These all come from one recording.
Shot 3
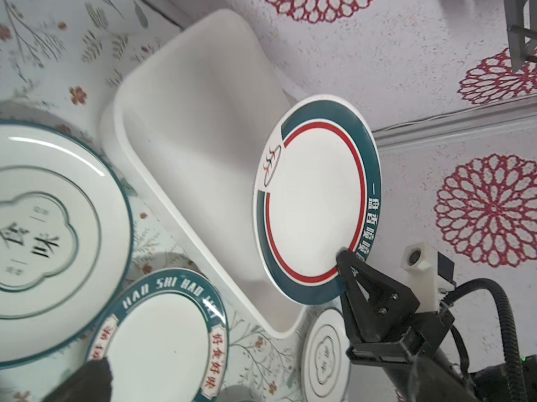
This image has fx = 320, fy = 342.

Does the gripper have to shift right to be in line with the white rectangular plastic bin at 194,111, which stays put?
No
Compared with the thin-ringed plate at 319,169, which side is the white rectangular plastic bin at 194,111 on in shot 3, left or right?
Left
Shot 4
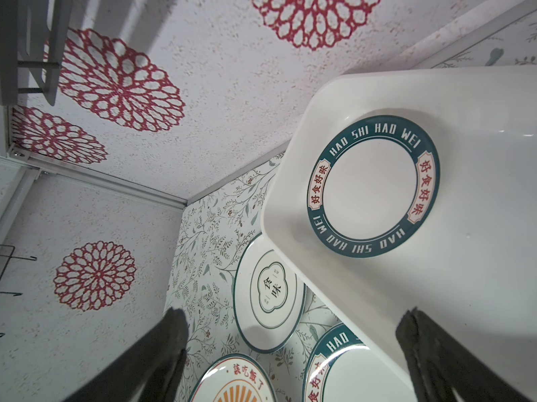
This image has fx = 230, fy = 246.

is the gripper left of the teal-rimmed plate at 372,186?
Yes
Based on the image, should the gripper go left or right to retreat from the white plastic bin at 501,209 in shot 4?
Left
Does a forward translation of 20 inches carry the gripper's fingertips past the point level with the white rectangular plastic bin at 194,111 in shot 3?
Yes
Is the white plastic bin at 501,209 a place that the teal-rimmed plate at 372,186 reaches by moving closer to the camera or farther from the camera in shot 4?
Closer
